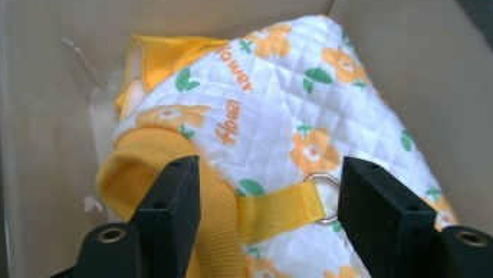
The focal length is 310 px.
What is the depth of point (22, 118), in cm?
11.7
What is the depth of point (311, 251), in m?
0.140
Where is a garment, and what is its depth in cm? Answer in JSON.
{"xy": [270, 105], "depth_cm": 16.0}
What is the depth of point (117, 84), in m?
0.191
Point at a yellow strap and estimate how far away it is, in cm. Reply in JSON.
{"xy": [272, 213], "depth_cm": 13.2}
